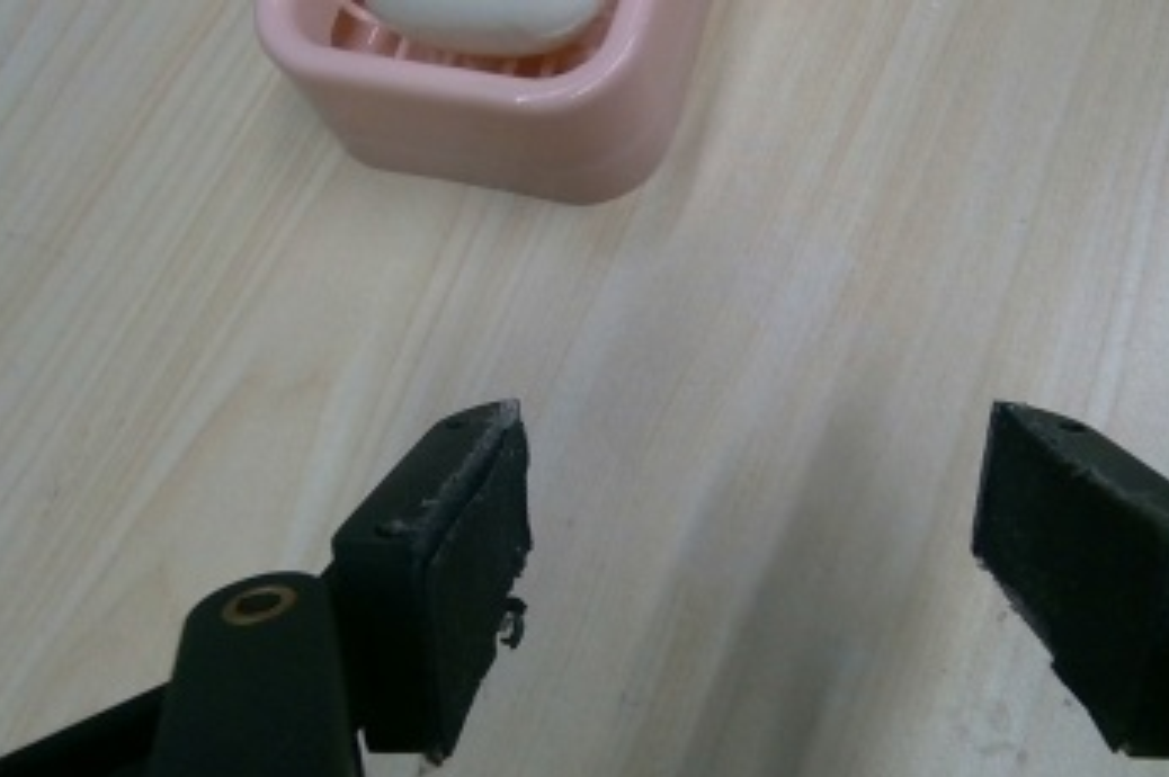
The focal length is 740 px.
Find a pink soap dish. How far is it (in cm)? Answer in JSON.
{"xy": [549, 126], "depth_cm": 14.4}
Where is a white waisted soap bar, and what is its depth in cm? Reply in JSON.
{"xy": [508, 38], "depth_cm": 14.1}
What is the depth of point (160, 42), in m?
0.193
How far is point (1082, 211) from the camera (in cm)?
15.8
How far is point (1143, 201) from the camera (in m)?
0.157
